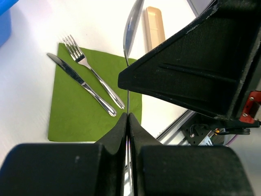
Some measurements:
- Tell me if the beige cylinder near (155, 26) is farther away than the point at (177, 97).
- yes
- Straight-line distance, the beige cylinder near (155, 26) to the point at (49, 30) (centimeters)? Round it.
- about 27 cm
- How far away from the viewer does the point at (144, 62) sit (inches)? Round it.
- about 5 in
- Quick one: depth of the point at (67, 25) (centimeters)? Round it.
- about 35 cm
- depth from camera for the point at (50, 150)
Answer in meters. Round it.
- about 0.03 m
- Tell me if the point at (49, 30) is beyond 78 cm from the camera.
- no
